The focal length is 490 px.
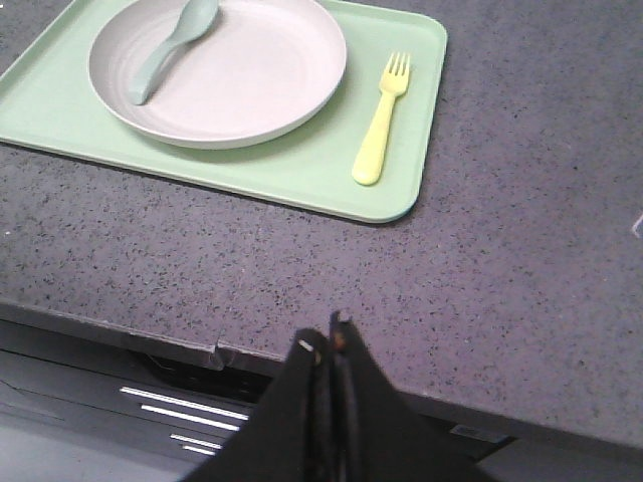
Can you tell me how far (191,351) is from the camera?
12.70 inches

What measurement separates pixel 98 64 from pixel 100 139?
72 mm

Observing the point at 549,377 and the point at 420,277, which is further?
the point at 420,277

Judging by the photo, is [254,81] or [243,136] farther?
[254,81]

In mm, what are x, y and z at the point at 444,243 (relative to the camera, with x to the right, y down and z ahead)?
(94, 11, 367)

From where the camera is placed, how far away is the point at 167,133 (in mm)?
413

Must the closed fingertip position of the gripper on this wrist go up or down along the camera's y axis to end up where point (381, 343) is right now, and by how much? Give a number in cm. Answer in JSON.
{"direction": "down", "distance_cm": 4.3}

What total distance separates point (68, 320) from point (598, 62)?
51.7cm

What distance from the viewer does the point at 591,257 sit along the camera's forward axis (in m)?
0.36

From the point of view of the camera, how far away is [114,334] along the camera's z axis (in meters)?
0.33

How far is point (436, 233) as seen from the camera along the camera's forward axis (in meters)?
0.37

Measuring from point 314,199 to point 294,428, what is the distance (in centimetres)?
31.5

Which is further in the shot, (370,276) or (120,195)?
(120,195)

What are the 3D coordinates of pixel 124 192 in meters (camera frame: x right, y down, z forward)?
(-0.151, -0.029, 0.387)

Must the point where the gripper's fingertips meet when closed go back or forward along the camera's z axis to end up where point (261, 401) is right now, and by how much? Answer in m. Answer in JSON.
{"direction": "back", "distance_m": 0.033}

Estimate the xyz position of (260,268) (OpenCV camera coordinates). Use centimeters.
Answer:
(-4.1, 2.8, 35.1)

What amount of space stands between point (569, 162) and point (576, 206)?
4.7 cm

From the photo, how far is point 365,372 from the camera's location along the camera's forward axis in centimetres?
9.0

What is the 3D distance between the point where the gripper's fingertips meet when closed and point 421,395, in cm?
20.9

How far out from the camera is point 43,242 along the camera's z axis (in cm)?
35.9

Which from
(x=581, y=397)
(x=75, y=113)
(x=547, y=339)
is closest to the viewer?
(x=581, y=397)

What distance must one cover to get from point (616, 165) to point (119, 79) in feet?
1.41

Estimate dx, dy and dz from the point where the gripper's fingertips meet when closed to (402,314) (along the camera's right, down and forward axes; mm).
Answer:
(54, 26, 218)

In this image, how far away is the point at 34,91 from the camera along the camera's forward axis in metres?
0.44

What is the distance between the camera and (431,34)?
0.50 meters

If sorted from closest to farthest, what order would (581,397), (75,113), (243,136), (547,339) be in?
(581,397) < (547,339) < (243,136) < (75,113)

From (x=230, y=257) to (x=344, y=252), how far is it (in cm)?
8.2
